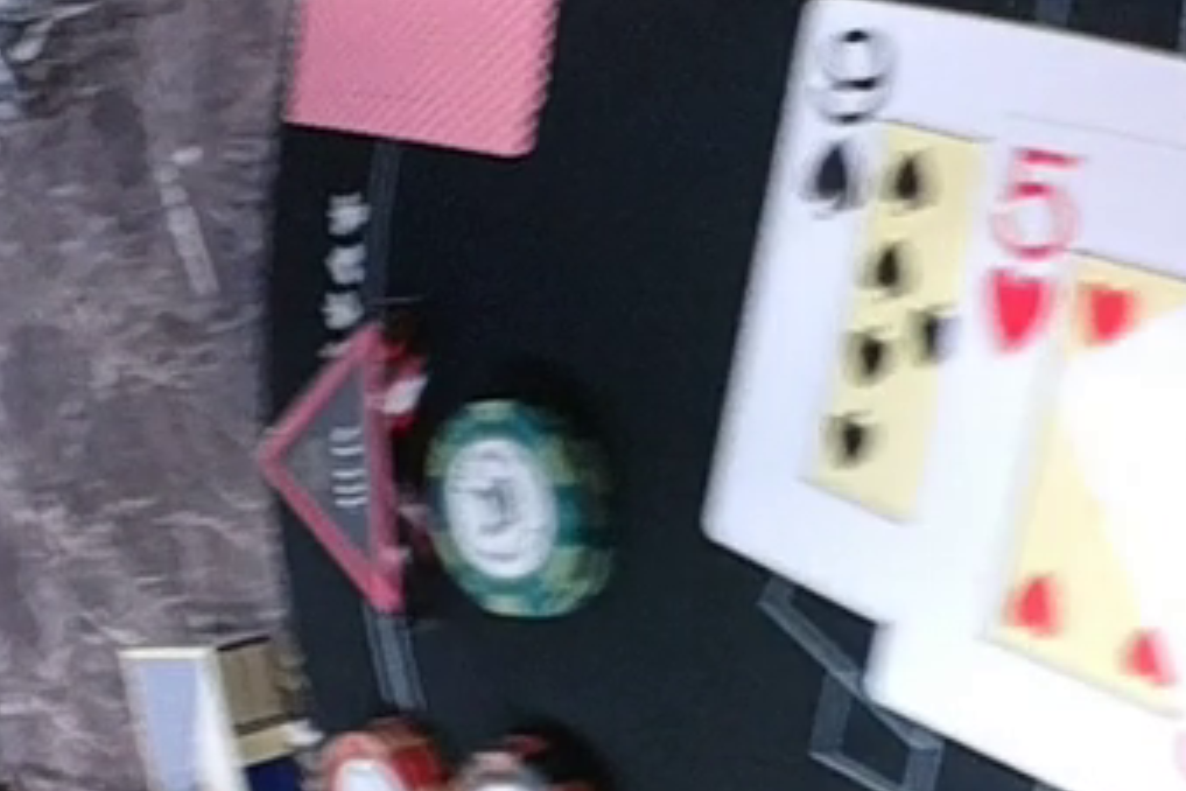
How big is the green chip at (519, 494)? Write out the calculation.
True size ≈ 3.9 cm
Endpoints: (519, 404), (519, 614)
Size in the image = 614 − 404 = 210 px
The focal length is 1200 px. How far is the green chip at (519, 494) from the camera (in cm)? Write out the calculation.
Depth = focal length × true size ÷ size in the image = 1200 × 3.9 ÷ 210 = 22.3 cm
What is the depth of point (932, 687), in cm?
17.4
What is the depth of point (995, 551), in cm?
16.4
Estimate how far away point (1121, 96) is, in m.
0.142
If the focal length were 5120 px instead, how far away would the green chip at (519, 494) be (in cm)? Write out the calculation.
Depth = focal length × true size ÷ size in the image = 5120 × 3.9 ÷ 210 = 95.1 cm
